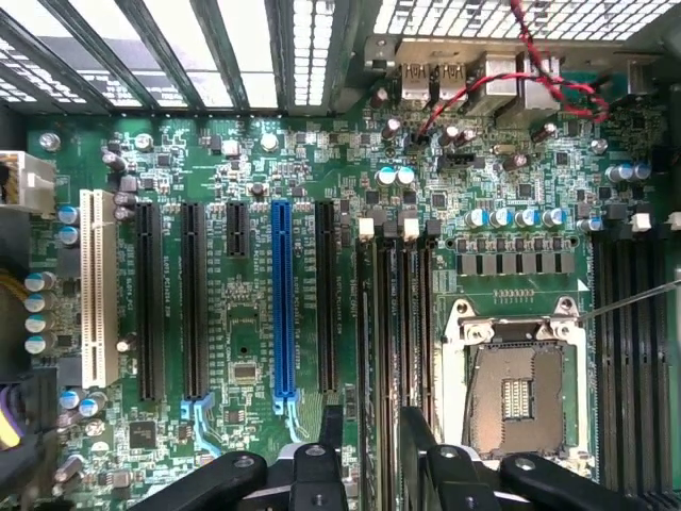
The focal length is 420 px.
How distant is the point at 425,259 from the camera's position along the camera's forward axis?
0.204 meters

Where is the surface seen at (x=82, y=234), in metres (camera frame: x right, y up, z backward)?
(-0.110, 0.011, -0.178)

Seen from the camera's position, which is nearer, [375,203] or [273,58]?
[273,58]

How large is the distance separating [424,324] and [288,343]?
66mm

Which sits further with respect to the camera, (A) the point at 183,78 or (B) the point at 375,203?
(B) the point at 375,203

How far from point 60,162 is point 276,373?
14.0 cm

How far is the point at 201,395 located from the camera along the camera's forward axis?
7.38 inches

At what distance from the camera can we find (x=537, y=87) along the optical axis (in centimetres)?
18.4

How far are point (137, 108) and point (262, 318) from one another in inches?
4.44

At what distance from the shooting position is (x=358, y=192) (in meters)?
0.206

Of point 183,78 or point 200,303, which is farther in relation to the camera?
point 200,303

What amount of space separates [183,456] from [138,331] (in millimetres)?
63

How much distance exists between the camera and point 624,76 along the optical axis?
7.72 inches

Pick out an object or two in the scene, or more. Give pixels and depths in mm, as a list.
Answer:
- white slot latches (410, 227): 189 mm
- ram (366, 367): 203 mm
- empty CPU socket (516, 388): 211 mm

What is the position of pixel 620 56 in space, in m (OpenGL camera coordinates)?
(0.129, 0.093, -0.189)

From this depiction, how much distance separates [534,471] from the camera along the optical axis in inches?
3.85

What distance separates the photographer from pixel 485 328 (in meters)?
0.208

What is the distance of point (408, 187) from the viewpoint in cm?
20.8
